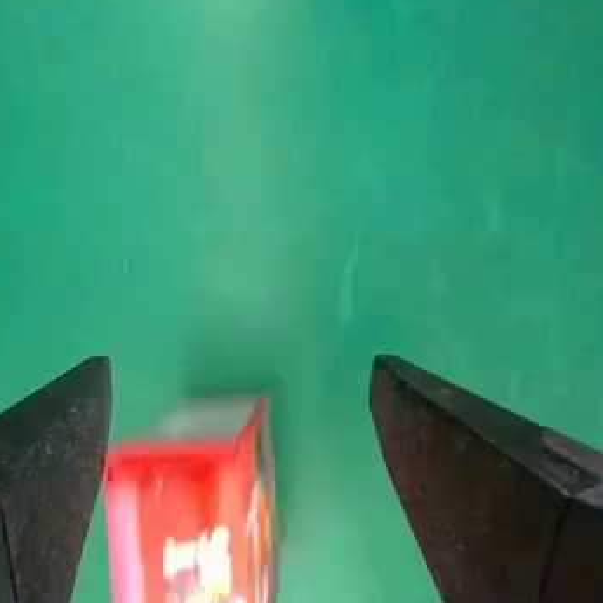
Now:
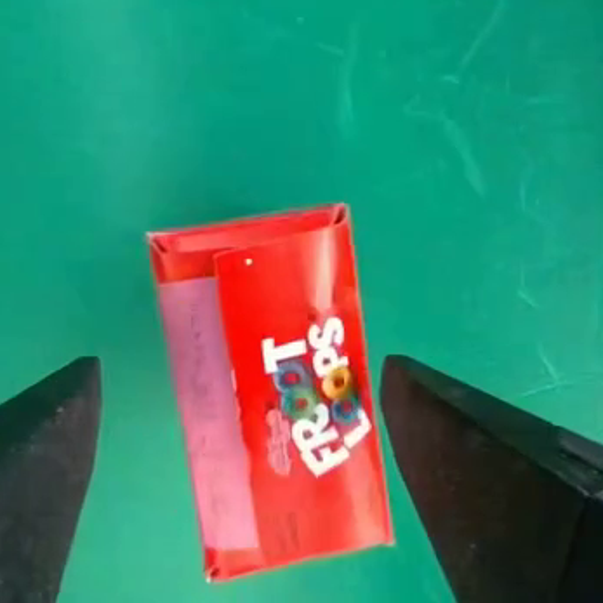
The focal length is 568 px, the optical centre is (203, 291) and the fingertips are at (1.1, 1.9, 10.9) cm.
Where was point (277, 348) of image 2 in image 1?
[176, 549]
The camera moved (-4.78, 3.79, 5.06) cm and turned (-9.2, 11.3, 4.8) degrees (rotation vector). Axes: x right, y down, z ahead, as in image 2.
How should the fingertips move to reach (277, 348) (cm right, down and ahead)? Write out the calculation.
In image 1: (176, 549)
Lens distortion: small
With the camera's turn undone = (176, 549) rotated by (9.2, -11.3, -4.8) degrees = (84, 456)
Shift in x = 84 - 277 = -193 px
Pixels from centre = 84 - 203 = -119 px
Depth = (focal length * move right - pixels from centre * move ahead) / shift = (568 * (-4.78) - (-119) * 5.06) / (-193) = (-2715.04 - (-602.14)) / (-193) = -2112.9 / (-193) = 10.9 cm
Right of the camera = (x - centre x) * depth / focal length = (277 - 203) * 10.9 / 568 = 1.4 cm
Down from the camera = (y - centre y) * depth / focal length = (348 - 291) * 10.9 / 568 = 1.1 cm
From the fingertips = (right, down, depth) - fingertips = (1.4, 1.1, 10.9) - (1.1, 1.9, 10.9) = (0.3, -0.8, 0.0) cm
Between the fingers? yes
